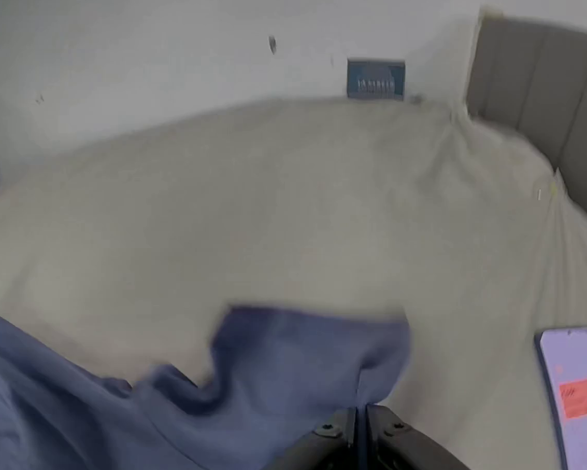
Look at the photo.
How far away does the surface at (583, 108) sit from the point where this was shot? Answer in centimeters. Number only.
27.9
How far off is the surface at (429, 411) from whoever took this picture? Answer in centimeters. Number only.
17.5
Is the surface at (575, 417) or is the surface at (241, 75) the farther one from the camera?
surface at (241, 75)
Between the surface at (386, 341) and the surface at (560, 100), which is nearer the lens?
surface at (386, 341)
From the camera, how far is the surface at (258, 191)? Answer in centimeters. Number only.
42.7
